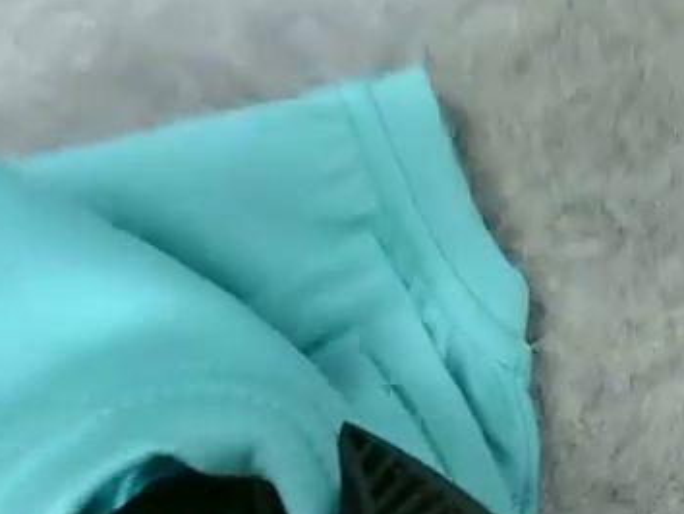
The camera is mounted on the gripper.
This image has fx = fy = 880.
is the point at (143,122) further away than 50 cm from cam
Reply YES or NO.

NO.

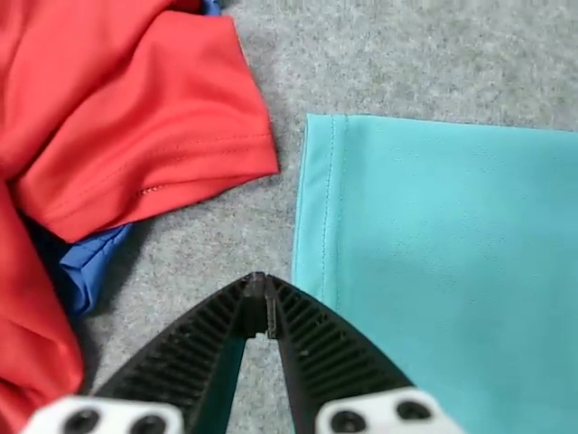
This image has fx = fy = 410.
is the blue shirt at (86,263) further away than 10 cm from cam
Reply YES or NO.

YES.

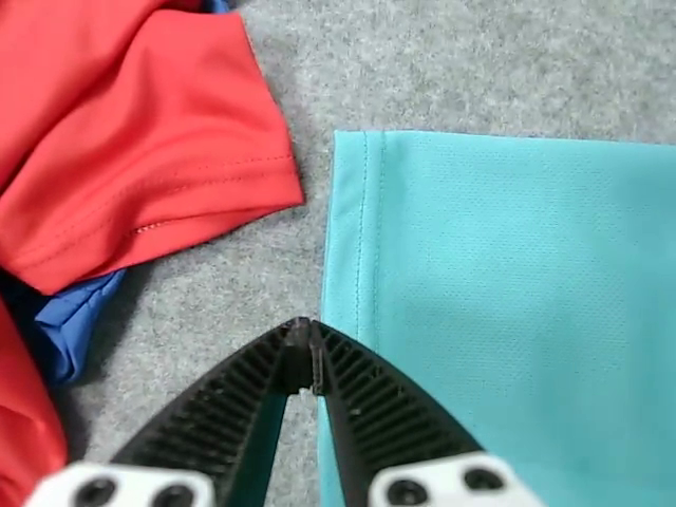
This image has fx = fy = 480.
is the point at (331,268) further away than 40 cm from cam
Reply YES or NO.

NO.

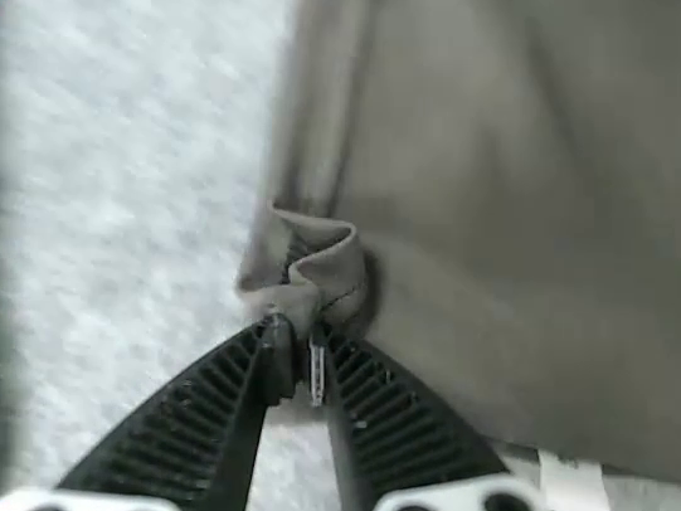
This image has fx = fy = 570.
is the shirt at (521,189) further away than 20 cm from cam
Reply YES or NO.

NO.

